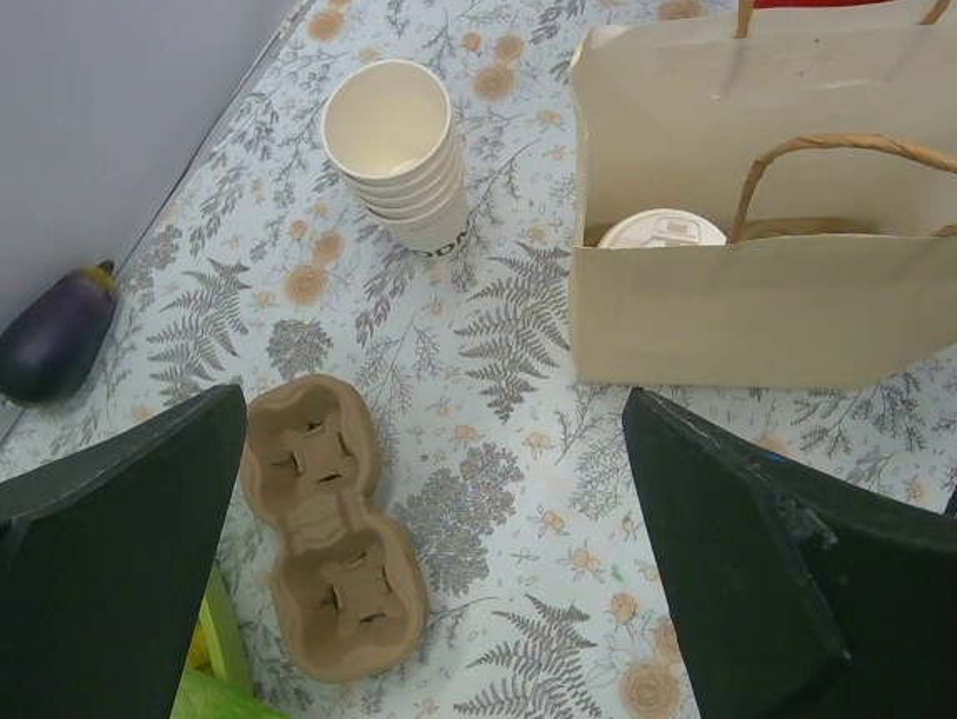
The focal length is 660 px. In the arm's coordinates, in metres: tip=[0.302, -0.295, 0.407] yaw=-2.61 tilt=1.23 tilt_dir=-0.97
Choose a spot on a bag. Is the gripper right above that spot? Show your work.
Bag: at (681, 100)
Spot straight below the gripper: (532, 512)
Offset right in the picture ≈ 0.097 m
Offset up in the picture ≈ 0.192 m
Picture right, in the arm's axes = (cos(yaw), sin(yaw)) = (cos(-2.61), sin(-2.61)) = (-0.862, -0.507)
Picture up, in the arm's axes = (-sin(yaw), cos(yaw)) = (0.507, -0.862)
Move = offset right × picture right + offset up × picture up = 0.097 × (-0.862, -0.507) + 0.192 × (0.507, -0.862) = (0.014, -0.215) m
Target = tip + move = (0.302, -0.295) + (0.014, -0.215) = (0.316, -0.510) m
Length of the move = √(0.014² + (-0.215)²) = 0.215 m
Lined up (within 0.02 m)? 0.215 ≥ 0.02, so no
